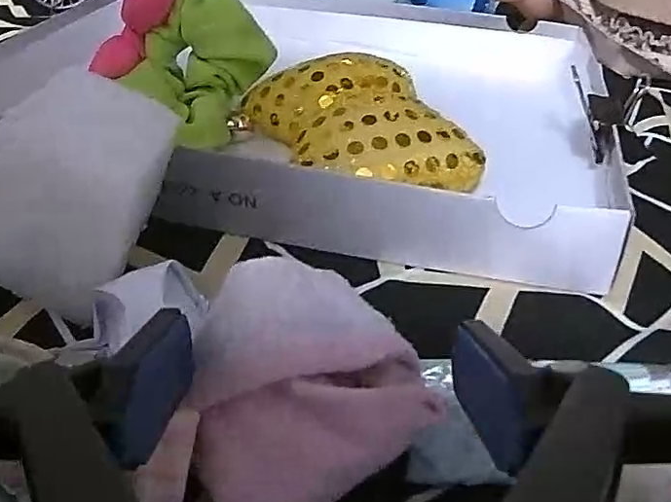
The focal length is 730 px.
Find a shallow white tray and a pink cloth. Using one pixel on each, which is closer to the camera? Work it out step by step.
Shallow white tray: pixel (546, 217), depth ≈ 23.6 cm
Pink cloth: pixel (309, 393), depth ≈ 14.2 cm
Compare the depths: 14.2 < 23.6
Closer: pink cloth
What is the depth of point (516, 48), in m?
0.427
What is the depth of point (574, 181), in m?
0.306
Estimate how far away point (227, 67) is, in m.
0.332
